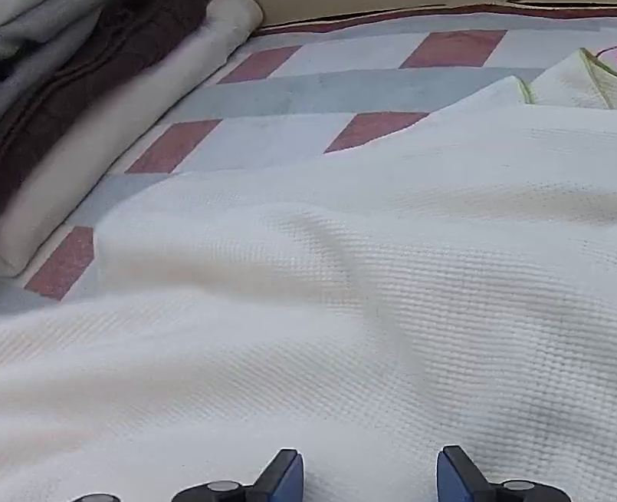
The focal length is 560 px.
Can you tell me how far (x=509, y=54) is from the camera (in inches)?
14.80

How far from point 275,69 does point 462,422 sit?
428mm

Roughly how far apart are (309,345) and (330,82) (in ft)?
1.002

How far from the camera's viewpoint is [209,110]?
1.639ft

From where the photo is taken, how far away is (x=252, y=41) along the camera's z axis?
1.998 ft

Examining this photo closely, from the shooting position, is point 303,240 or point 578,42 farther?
point 578,42

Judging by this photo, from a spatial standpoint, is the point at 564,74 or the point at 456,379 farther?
the point at 564,74

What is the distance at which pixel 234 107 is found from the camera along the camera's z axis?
48.1cm

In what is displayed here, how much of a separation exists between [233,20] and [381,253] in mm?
478

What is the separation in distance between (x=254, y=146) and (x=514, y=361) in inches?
11.66

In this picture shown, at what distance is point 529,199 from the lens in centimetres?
20.4

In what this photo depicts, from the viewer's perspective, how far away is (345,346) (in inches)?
7.20

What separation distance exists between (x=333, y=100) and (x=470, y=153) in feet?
0.647

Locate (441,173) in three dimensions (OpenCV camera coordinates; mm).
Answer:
(55, -33, 233)

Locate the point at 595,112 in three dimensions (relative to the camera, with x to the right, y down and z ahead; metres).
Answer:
(0.132, -0.069, 0.237)

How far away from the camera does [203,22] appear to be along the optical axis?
566 mm

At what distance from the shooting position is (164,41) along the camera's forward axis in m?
0.518

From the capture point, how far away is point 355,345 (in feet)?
0.598

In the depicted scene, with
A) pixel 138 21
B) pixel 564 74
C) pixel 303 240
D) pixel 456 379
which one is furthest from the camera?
pixel 138 21

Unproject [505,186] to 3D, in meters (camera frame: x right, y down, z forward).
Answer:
(0.076, -0.027, 0.214)

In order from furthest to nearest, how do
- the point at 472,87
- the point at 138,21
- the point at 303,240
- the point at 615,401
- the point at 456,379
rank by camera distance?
the point at 138,21
the point at 472,87
the point at 303,240
the point at 456,379
the point at 615,401

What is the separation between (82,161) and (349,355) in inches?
14.75

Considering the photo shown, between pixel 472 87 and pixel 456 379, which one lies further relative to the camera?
pixel 472 87
